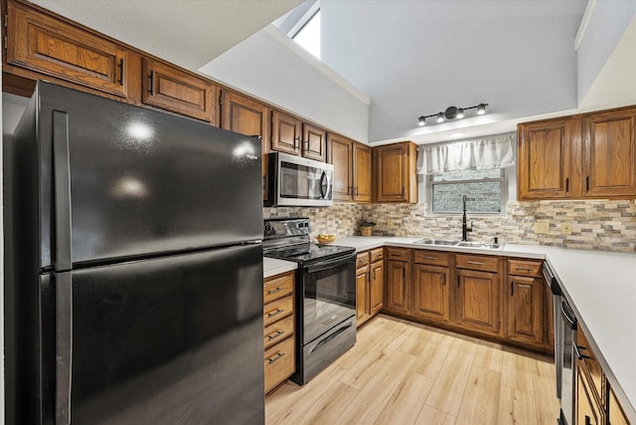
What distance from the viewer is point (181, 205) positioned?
115cm

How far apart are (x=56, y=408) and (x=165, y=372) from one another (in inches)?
12.8

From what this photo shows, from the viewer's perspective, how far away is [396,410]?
6.07 ft

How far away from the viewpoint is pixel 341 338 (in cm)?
246

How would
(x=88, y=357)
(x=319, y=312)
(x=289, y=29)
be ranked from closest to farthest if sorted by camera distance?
(x=88, y=357), (x=319, y=312), (x=289, y=29)

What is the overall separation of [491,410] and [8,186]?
9.20ft

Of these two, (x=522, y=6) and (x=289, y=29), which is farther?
(x=289, y=29)

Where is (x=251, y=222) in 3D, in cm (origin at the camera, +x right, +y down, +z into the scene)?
(-33, 5, 146)

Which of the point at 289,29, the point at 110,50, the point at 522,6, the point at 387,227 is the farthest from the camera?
the point at 289,29

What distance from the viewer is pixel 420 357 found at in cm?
248

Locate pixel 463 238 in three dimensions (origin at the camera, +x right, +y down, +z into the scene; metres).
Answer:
(1.65, 0.29, 3.29)

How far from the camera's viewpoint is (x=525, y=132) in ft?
9.12

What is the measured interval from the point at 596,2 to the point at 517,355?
2625mm

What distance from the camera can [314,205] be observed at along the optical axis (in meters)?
2.66

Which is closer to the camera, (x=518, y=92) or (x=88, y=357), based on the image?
(x=88, y=357)

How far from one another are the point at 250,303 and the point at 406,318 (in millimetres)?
2356

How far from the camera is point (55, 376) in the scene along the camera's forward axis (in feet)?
2.80

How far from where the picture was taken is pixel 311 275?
6.97 feet

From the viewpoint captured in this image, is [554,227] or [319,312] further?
[554,227]

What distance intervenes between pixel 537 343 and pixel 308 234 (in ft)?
7.31

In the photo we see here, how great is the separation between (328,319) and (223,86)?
188cm

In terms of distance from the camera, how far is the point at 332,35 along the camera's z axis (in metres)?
4.14

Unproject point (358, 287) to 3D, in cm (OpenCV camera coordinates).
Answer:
(40, 74, 287)
